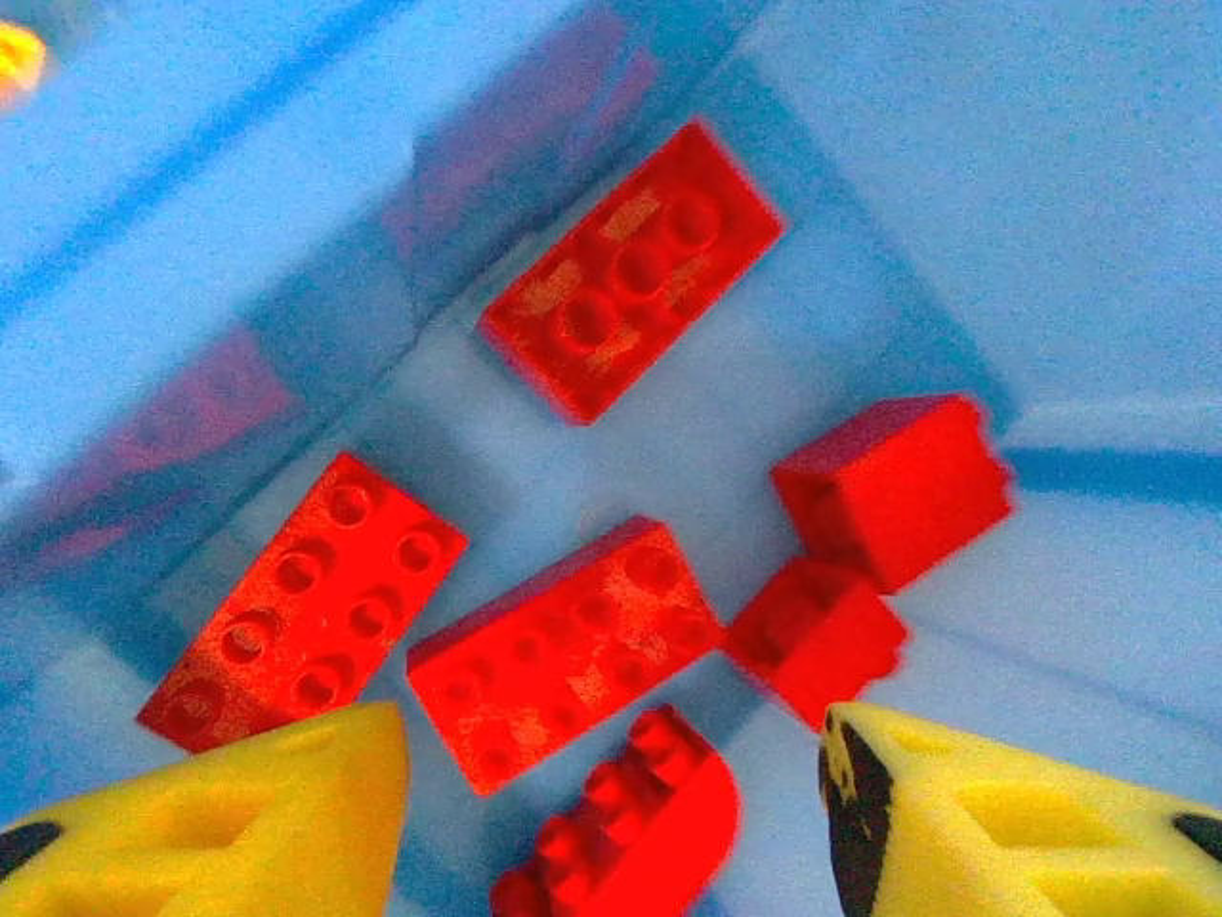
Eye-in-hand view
Question: If the glossy red studded plastic brick near <358, 558> tows the red lego near <592, 316> behind it, which way is the pair heading in the image, left or right?
Answer: left

Question: Which way do you tap the glossy red studded plastic brick near <358, 558>, right or left in this view, to open the gap between it and the red lego near <592, 316>?
Answer: left

